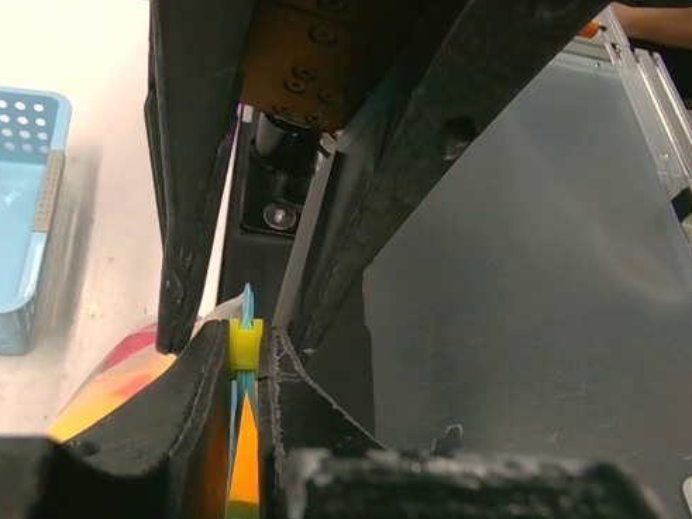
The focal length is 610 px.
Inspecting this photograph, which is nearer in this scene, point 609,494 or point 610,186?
point 609,494

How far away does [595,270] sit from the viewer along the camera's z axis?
66.1cm

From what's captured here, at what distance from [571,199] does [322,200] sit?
61.0 cm

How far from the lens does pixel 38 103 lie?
47.9 centimetres

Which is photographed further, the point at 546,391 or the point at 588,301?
the point at 588,301

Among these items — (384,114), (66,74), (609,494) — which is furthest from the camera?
(66,74)

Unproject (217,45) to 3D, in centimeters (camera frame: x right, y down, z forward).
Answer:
(-2.5, -4.1, 11.4)

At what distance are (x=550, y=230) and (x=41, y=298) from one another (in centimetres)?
50.9

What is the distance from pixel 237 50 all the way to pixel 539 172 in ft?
2.149

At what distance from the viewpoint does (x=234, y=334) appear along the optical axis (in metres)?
0.137

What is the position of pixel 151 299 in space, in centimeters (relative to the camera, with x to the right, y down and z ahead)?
(-16.2, 3.3, 49.2)

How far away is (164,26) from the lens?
111 millimetres

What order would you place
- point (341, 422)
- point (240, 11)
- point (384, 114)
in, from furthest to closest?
1. point (384, 114)
2. point (240, 11)
3. point (341, 422)

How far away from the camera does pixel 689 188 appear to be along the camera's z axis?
2.450 ft

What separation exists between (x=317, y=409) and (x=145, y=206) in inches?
19.35

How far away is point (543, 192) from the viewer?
27.83 inches

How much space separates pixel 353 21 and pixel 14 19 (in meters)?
0.651

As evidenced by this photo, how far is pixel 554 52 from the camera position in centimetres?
11.8

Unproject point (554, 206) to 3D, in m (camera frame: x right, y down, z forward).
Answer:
(0.225, -0.058, 0.700)

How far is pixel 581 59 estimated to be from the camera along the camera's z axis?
0.889 m

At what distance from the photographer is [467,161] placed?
2.300 ft

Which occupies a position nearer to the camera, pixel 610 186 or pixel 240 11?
pixel 240 11

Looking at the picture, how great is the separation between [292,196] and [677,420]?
1.322 feet
